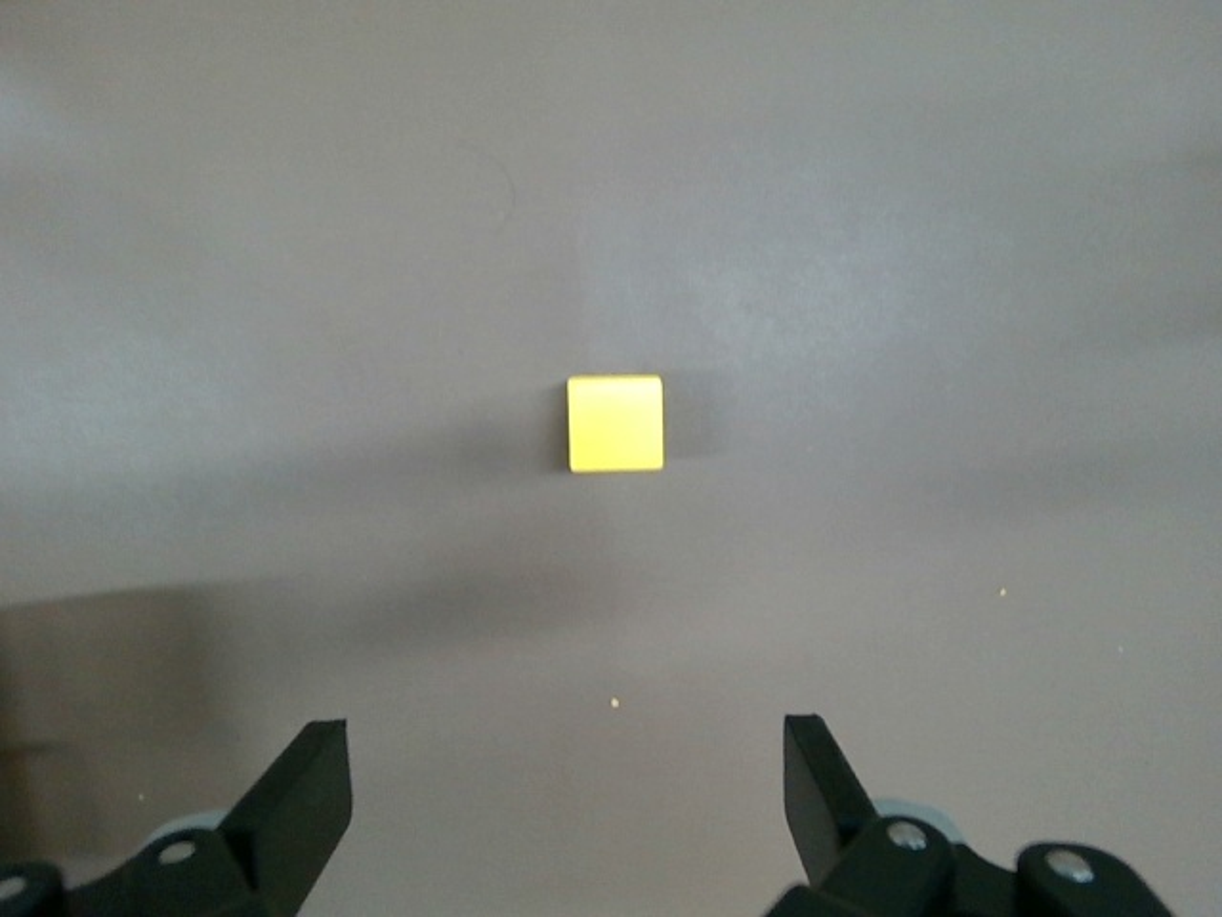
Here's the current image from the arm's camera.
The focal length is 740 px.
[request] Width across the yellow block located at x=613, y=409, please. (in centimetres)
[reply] Around 4.8 centimetres
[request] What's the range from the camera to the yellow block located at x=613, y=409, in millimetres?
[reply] Around 388 millimetres
